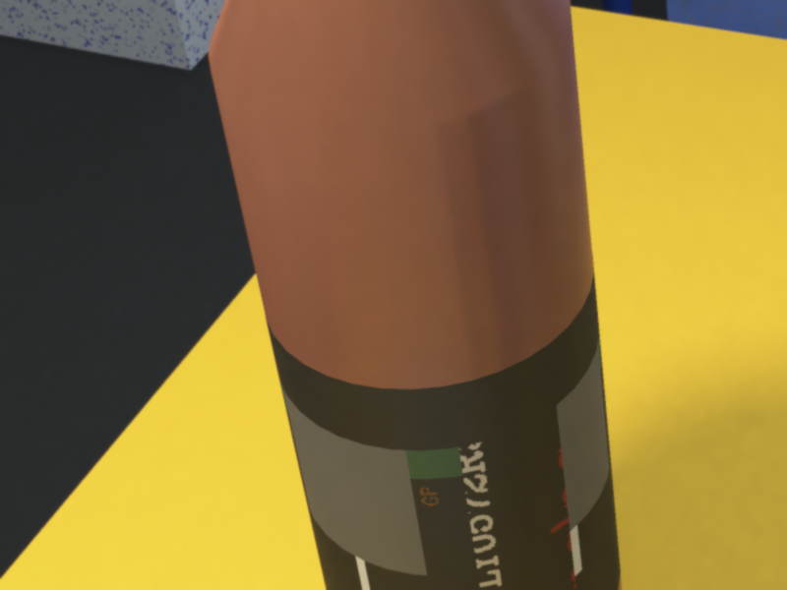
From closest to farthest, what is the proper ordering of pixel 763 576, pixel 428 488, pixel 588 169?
pixel 428 488 < pixel 763 576 < pixel 588 169

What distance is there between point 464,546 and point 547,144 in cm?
12.0

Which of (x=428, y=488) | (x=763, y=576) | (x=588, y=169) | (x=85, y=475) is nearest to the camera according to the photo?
(x=428, y=488)

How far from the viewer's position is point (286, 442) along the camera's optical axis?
726mm

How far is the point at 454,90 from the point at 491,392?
0.089 meters

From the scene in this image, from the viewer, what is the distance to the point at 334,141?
18.15 inches

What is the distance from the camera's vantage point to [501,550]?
0.545 metres

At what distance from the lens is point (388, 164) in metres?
0.463

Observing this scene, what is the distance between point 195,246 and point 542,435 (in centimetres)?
165.1

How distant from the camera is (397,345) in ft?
1.634

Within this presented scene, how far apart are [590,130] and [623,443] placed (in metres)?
0.189

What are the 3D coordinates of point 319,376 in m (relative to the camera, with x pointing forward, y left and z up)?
(0.517, 0.019, -0.021)

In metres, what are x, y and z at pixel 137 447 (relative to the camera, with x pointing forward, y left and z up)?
(0.735, 0.092, -0.055)

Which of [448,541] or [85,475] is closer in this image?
[448,541]

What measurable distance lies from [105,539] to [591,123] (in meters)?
0.284

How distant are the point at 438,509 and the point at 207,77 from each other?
191.9cm

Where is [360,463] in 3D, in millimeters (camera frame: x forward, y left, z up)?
(530, 9, -44)

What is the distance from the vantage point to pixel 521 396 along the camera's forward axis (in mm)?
516

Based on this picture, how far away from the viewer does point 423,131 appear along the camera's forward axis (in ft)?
1.503

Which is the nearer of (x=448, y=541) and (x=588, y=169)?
(x=448, y=541)

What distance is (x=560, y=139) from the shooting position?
486 millimetres

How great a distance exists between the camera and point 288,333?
1.698 ft
